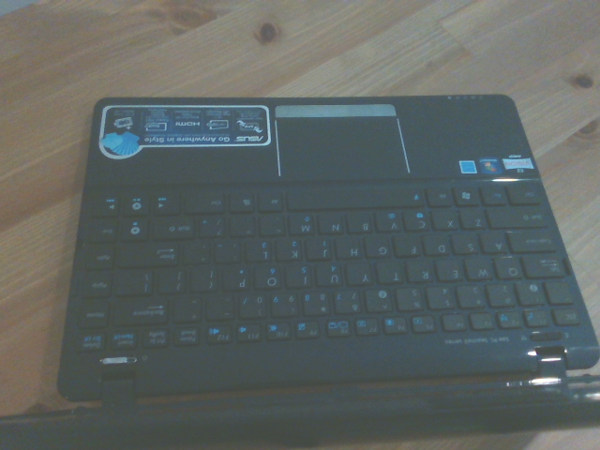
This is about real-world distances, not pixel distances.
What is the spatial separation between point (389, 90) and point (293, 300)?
0.622 ft

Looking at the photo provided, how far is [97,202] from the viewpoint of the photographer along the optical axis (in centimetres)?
33.4

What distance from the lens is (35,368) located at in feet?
1.022

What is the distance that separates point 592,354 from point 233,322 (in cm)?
19.9

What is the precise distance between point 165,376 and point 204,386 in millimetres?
21

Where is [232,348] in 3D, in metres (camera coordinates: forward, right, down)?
(0.301, -0.035, 0.062)

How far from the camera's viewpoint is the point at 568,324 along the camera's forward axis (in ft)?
1.063

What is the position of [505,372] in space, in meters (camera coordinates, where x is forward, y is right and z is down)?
(0.310, 0.113, 0.076)

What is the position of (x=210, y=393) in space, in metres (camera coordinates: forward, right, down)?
(0.293, -0.045, 0.083)

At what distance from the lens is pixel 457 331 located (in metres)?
0.316

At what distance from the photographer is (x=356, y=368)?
0.993 ft

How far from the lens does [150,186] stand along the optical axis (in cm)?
34.2

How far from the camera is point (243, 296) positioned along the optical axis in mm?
315

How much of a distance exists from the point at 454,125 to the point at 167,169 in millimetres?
191

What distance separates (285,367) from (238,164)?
0.129 metres

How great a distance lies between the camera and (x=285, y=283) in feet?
1.052

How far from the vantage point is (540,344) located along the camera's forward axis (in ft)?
1.041

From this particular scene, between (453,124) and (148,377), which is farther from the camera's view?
(453,124)

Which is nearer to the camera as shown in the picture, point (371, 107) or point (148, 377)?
point (148, 377)
